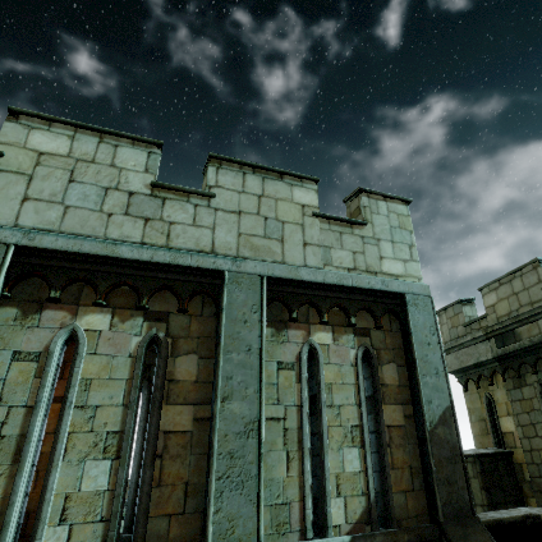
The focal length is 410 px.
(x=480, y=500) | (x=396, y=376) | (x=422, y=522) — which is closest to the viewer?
(x=422, y=522)

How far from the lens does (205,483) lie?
5278 mm

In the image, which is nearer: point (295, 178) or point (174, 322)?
point (174, 322)

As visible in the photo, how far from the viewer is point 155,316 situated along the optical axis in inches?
232

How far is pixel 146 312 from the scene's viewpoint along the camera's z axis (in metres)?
5.89

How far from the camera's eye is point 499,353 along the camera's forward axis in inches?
423

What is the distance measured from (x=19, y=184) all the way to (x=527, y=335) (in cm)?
1113

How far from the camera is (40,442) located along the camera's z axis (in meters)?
5.15

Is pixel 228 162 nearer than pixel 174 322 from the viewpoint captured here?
No

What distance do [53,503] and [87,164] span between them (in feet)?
14.0

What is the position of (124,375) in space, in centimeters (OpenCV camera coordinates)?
(-177, 127, 551)

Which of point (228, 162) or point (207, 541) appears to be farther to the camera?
point (228, 162)

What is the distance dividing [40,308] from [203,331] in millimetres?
1993

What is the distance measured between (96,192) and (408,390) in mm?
5641

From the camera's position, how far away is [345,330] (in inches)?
263

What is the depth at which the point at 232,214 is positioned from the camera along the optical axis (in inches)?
263

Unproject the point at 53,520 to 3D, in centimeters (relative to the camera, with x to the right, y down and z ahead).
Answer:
(-219, 255, 477)

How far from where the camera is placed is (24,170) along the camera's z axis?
5.97 meters

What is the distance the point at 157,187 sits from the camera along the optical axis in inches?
255

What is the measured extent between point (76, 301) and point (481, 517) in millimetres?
6812

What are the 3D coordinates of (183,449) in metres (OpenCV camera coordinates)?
(-1.02, 2.15, 5.36)

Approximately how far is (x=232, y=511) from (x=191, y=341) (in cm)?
211

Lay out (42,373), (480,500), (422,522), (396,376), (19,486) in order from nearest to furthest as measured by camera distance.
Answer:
(19,486) < (42,373) < (422,522) < (396,376) < (480,500)
